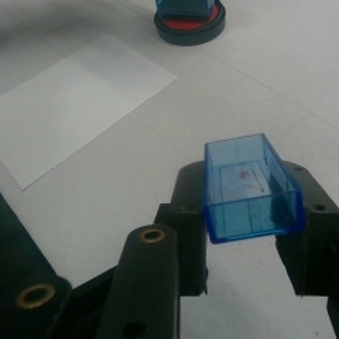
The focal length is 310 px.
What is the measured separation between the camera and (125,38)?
30.9cm

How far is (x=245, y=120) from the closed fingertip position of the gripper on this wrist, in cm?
12.9

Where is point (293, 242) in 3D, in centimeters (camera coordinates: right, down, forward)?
(3.3, 1.9, 7.7)

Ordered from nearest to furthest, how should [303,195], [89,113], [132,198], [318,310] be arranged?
[303,195] < [318,310] < [132,198] < [89,113]

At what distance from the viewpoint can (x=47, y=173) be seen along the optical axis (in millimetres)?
236

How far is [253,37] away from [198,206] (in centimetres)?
25.0

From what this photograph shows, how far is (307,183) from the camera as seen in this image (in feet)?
0.27

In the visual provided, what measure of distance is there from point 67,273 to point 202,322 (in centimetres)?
8.5

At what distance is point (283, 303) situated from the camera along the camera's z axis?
157 millimetres

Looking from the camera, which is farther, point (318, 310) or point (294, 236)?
point (318, 310)

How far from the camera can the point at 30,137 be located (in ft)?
0.84

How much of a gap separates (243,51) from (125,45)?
114 mm

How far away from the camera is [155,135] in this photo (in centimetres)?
23.6

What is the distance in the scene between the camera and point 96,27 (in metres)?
0.33

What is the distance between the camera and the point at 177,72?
270 millimetres

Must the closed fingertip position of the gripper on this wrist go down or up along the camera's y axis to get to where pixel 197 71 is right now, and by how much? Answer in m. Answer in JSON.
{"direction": "up", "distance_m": 0.092}

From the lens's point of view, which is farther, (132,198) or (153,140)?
(153,140)

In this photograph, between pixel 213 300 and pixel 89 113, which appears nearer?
pixel 213 300

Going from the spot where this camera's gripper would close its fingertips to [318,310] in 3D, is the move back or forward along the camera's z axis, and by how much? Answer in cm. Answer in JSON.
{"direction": "forward", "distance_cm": 4.1}

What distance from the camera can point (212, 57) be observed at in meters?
0.27

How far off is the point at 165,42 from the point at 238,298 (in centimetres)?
23.6

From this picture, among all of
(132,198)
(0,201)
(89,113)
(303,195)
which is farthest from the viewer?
(89,113)

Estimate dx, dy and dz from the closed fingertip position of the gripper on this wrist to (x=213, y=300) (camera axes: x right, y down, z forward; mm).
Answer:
(0, 65, 56)

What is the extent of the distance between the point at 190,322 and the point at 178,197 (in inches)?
4.24

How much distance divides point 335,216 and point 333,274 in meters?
0.01

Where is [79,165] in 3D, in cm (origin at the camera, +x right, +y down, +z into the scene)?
(-6.4, -0.3, 23.3)

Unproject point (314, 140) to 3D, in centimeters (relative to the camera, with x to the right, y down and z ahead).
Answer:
(10.3, -2.1, 20.7)
